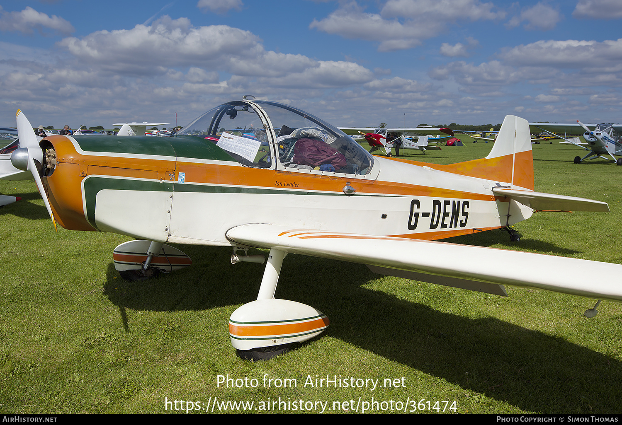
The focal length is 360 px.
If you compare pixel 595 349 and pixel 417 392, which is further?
pixel 595 349

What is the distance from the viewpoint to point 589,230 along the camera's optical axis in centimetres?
747

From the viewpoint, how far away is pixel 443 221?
498 cm

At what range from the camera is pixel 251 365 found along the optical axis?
3098mm

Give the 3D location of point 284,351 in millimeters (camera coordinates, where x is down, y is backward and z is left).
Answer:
(1281, -3324, 245)

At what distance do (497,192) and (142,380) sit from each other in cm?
531

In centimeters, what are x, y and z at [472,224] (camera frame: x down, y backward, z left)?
(18, -538, -240)

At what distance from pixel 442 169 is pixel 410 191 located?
1.32m

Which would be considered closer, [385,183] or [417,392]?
[417,392]

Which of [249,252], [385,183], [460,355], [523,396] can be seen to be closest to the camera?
[523,396]

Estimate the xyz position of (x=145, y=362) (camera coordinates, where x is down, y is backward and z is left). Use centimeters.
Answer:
(127, -307, 140)

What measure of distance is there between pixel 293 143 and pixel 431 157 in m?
25.7

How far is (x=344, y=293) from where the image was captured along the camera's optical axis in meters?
4.61

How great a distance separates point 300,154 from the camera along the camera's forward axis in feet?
12.9

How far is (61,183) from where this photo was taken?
305 centimetres

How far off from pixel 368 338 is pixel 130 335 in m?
2.28

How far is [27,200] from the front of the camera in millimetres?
10367

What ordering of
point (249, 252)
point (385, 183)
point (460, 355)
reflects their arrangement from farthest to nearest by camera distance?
point (249, 252) > point (385, 183) > point (460, 355)

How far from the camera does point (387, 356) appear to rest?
10.7 ft

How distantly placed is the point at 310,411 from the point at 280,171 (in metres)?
2.22

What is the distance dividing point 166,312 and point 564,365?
3.86 metres

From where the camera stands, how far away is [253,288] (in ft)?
15.3

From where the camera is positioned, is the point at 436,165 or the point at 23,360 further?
the point at 436,165
